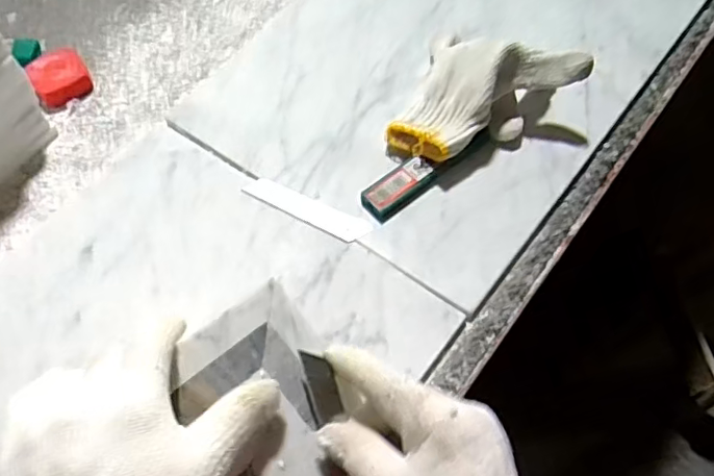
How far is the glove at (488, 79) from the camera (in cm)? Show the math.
Opposite edges: (399, 155), (576, 51)
True span: about 15.9 cm
Span in pixels = sqrt((576 - 399)^2 + (155 - 51)^2) = 205 px
Focal length: about 600 px
Depth = focal length * true span / span in pixels = 600 * 15.9 / 205 = 46.5 cm
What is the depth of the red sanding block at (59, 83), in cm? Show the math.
Opposite edges: (33, 90), (87, 65)
True span: about 5.2 cm
Span in pixels = sqrt((87 - 33)^2 + (90 - 65)^2) = 60 px
Depth = focal length * true span / span in pixels = 600 * 5.2 / 60 = 52.0 cm
